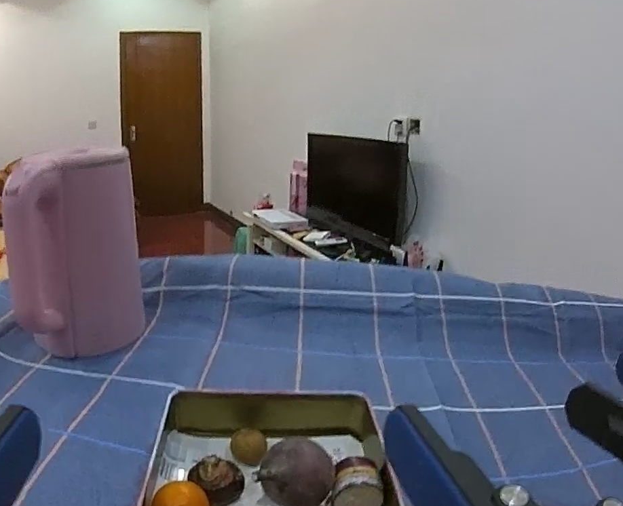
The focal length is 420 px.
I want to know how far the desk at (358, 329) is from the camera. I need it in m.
0.48
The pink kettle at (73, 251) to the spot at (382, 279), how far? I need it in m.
0.36
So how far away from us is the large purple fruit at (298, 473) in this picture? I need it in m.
0.23
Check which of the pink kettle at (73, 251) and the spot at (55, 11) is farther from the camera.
spot at (55, 11)
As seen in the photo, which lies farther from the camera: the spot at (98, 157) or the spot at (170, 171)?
spot at (170, 171)
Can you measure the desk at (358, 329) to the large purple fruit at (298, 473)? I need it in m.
0.26
